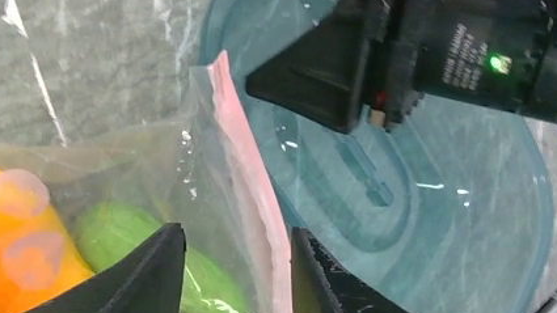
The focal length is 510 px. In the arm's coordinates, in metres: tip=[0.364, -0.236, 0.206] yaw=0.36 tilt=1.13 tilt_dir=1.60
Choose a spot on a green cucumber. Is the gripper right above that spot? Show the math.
Green cucumber: pixel (109, 229)
Spot straight below the gripper: (86, 243)
Offset right in the picture ~ 0.011 m
Offset up in the picture ~ 0.007 m
Picture right, in the arm's axes = (cos(yaw), sin(yaw)) = (cos(0.36), sin(0.36)) = (0.936, 0.352)
Picture up, in the arm's axes = (-sin(yaw), cos(yaw)) = (-0.352, 0.936)
Move = offset right * picture right + offset up * picture up = 0.011 * (0.936, 0.352) + 0.007 * (-0.352, 0.936) = (0.008, 0.010) m
Target = tip + move = (0.364, -0.236) + (0.008, 0.010) = (0.372, -0.226) m
Distance to move = sqrt(0.008**2 + 0.010**2) = 0.013 m
Lined up (within 0.02 m)? 0.013 < 0.02, so yes
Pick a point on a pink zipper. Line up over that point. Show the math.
Pink zipper: pixel (226, 114)
Spot straight below the gripper: (86, 243)
Offset right in the picture ~ 0.048 m
Offset up in the picture ~ 0.065 m
Picture right, in the arm's axes = (cos(yaw), sin(yaw)) = (cos(0.36), sin(0.36)) = (0.936, 0.352)
Picture up, in the arm's axes = (-sin(yaw), cos(yaw)) = (-0.352, 0.936)
Move = offset right * picture right + offset up * picture up = 0.048 * (0.936, 0.352) + 0.065 * (-0.352, 0.936) = (0.022, 0.078) m
Target = tip + move = (0.364, -0.236) + (0.022, 0.078) = (0.386, -0.158) m
Distance to move = sqrt(0.022**2 + 0.078**2) = 0.081 m
Already lined up (within 0.02 m)? 0.081 >= 0.02, so no
